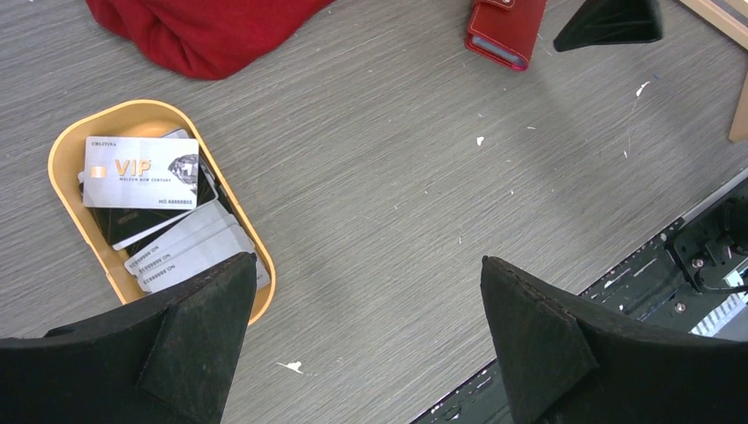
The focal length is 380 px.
For the tan tray at pixel (141,118) to come early in a sideways sweep across the picture, which side should the sweep start on, right or left?
a) left b) right
a

If this photo were mirrored left to right, would the card holder at pixel (504,19) end up on the left half?
a) yes b) no
a

